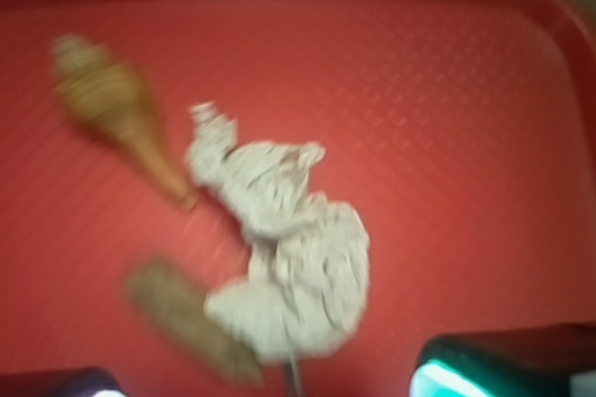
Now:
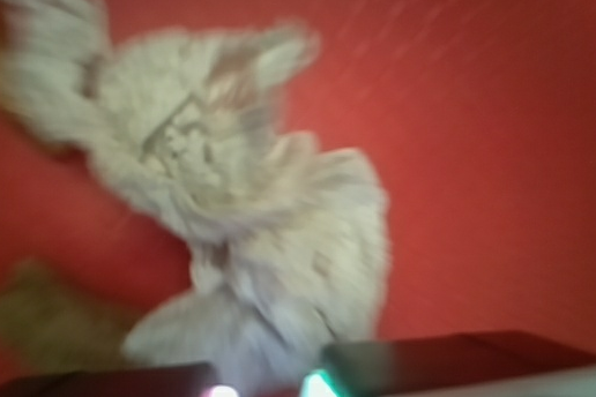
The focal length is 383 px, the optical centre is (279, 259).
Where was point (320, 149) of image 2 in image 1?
[331, 197]
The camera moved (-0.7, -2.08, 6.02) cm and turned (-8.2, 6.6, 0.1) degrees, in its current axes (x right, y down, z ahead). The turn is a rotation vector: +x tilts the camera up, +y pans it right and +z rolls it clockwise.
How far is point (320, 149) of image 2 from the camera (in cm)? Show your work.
Same point in image 1: (331, 197)
Lens distortion: small
With the camera's turn undone = (331, 197) rotated by (8.2, -6.6, -0.1) degrees = (287, 140)
Shift in x = 287 - 320 = -33 px
Pixels from centre = 287 - 279 = 8 px
Depth = (focal length × move right - pixels from centre × move ahead) / shift = (383 × (-0.7) - 8 × 6.02) / (-33) = (-268.1 - 48.16) / (-33) = -316.26 / (-33) = 9.6 cm
